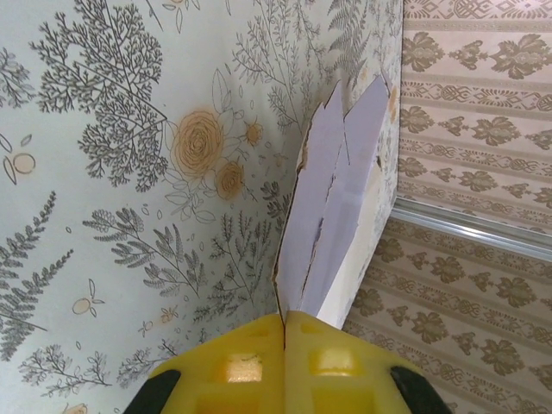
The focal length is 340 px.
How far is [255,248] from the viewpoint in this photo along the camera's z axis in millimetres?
290

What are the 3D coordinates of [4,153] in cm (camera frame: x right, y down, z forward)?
(-9.6, -1.9, 11.7)

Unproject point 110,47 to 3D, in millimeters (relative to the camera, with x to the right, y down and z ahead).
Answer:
(-70, -66, 138)

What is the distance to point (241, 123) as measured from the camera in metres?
0.227

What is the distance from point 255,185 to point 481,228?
0.699 m

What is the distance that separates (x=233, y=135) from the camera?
0.222 metres

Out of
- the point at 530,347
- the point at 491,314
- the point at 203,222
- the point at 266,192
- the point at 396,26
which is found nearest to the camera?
the point at 203,222

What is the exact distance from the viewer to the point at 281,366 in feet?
0.212

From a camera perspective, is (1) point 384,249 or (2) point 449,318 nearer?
(2) point 449,318

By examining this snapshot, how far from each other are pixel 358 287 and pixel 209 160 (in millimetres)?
589

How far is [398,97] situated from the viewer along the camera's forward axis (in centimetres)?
57.1

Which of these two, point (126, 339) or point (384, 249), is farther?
point (384, 249)

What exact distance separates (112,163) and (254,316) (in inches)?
8.63

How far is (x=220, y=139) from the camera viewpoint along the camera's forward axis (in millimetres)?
212

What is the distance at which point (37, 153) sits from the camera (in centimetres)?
12.6

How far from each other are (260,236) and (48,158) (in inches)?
7.30

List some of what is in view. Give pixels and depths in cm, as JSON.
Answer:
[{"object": "pale counter", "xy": [113, 172], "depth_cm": 15.5}]

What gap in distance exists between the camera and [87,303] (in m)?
0.162
